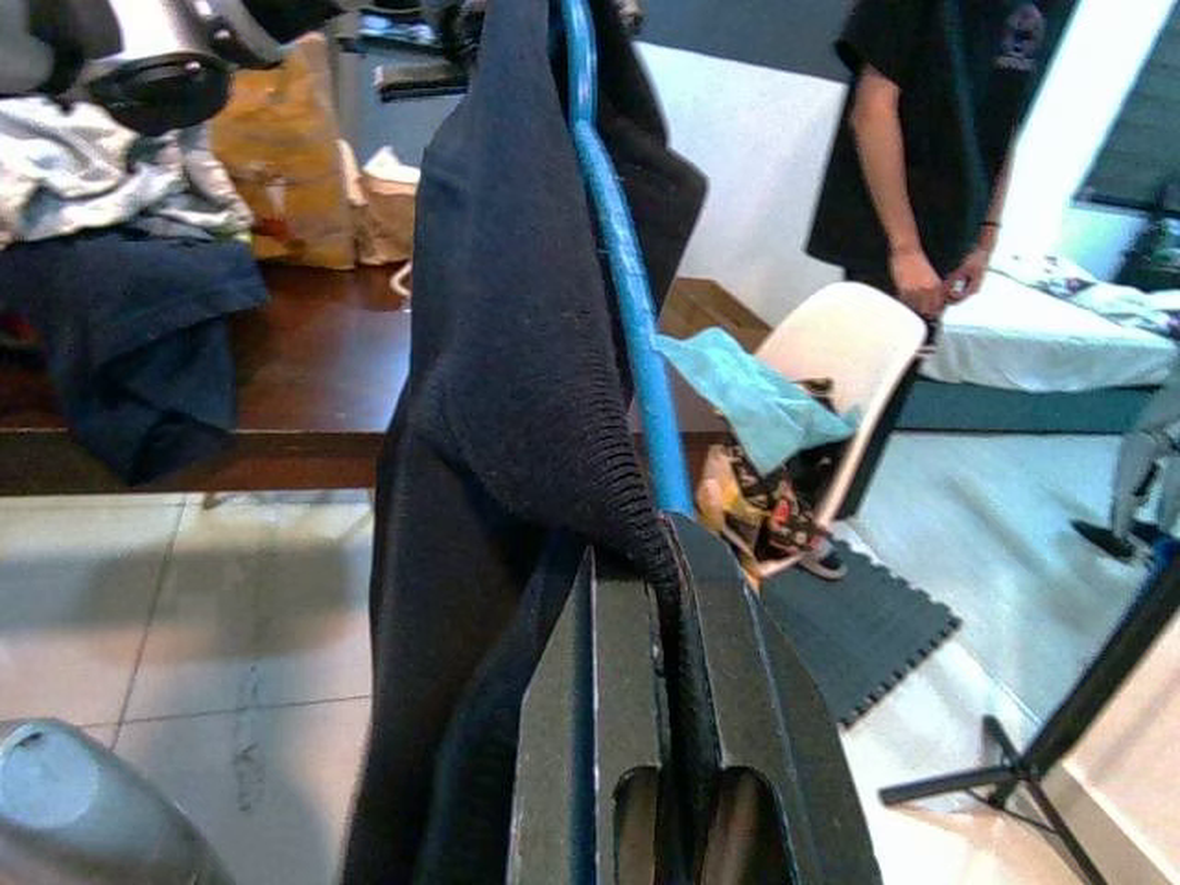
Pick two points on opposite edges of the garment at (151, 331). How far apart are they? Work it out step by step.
True size ≈ 19.9 cm
Endpoints: (108, 231), (204, 455)
Apparent size = √((204 − 108)² + (455 − 231)²) = 244 px
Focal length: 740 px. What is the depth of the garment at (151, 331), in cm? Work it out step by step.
Distance = focal length × true size / apparent size = 740 × 19.9 / 244 = 60.4 cm
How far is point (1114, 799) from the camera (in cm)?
108.9
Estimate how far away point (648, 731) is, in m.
0.07
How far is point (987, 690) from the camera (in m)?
1.37
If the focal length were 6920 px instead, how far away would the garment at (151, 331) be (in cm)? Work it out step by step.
Distance = focal length × true size / apparent size = 6920 × 19.9 / 244 = 564.4 cm
